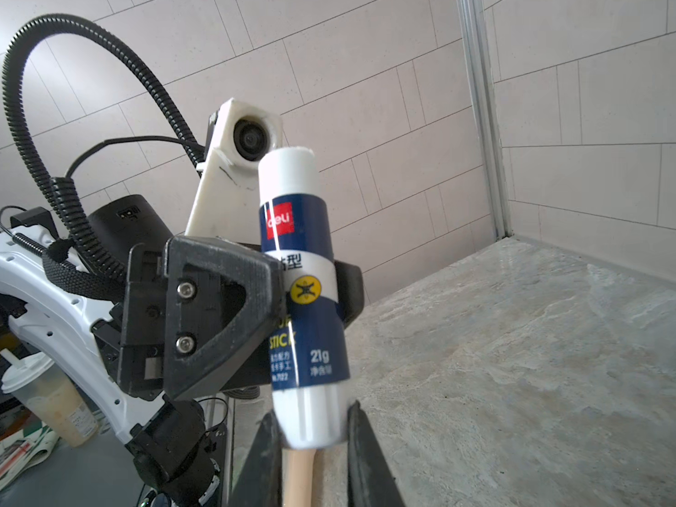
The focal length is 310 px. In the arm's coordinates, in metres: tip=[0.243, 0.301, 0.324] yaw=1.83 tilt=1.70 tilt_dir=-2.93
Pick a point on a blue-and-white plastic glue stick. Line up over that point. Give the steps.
Blue-and-white plastic glue stick: at (299, 233)
Spot straight below the gripper: (312, 430)
Gap right in the image ≈ 0.012 m, after correcting for the viewing angle (in raw pixels, the point is left of the landing spot)
Gap up in the image ≈ 0.024 m
Image right, in the arm's axes = (cos(yaw), sin(yaw)) = (cos(1.83), sin(1.83)) = (-0.256, 0.967)
Image up, in the arm's axes = (-sin(yaw), cos(yaw)) = (-0.967, -0.256)
Move = gap right × image right + gap up × image up = 0.012 × (-0.256, 0.967) + 0.024 × (-0.967, -0.256) = (-0.026, 0.005) m
Goal = tip + move = (0.243, 0.301) + (-0.026, 0.005) = (0.217, 0.306) m
Length of the move = √((-0.026)² + 0.005²) = 0.026 m
Lined up already (within 0.02 m)? 0.026 ≥ 0.02, so no
